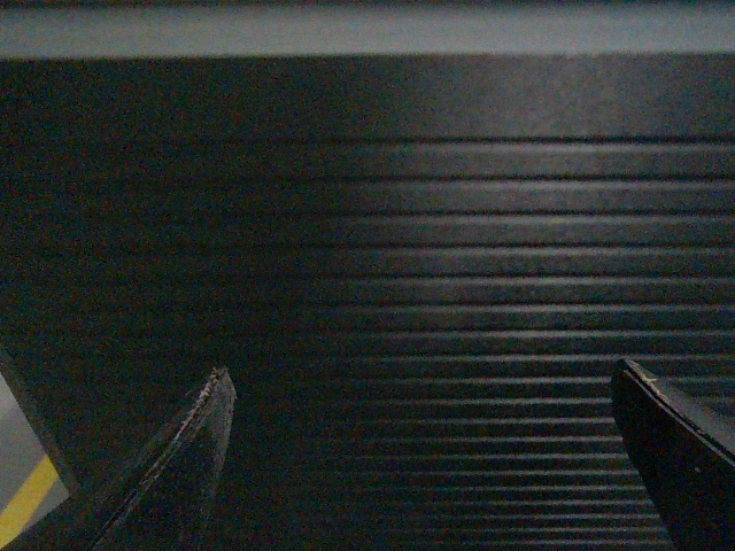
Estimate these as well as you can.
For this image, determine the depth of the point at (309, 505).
Roughly 42.8 centimeters.
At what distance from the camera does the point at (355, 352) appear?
Roughly 34.6 centimeters.
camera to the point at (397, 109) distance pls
Roughly 26.8 centimeters.
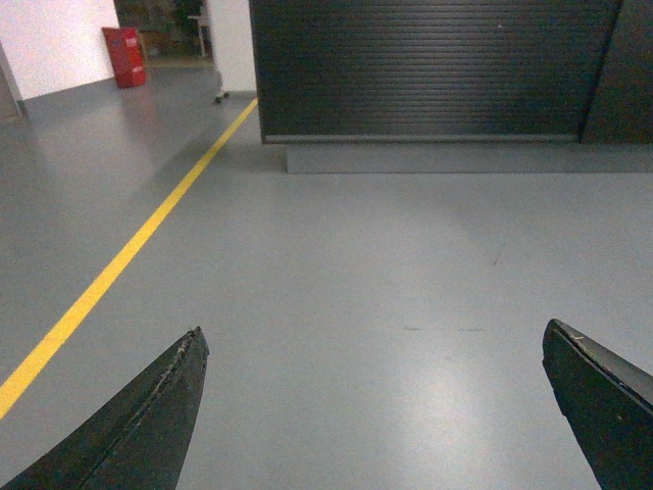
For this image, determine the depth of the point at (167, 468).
Roughly 8.2 centimeters.
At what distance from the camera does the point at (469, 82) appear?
Roughly 157.8 centimeters.
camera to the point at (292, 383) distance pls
Roughly 83.4 centimeters.
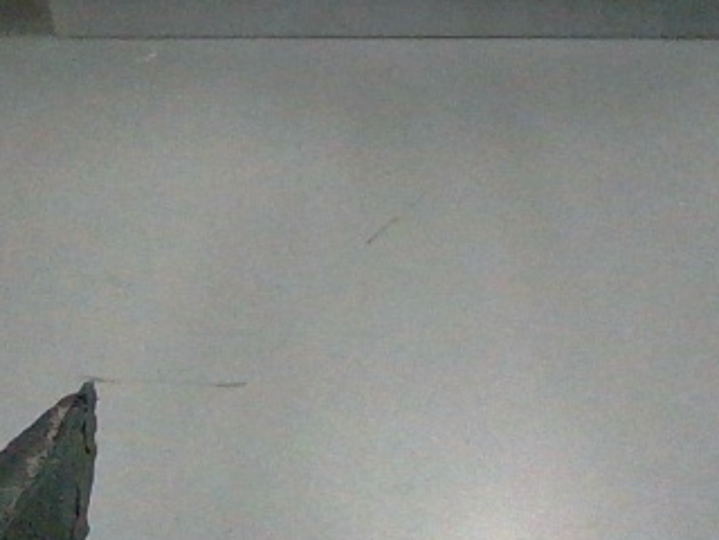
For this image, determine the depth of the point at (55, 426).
Roughly 9.4 centimeters.
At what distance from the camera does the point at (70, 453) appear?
Roughly 9.3 centimeters.
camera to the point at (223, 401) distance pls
Roughly 96.4 centimeters.
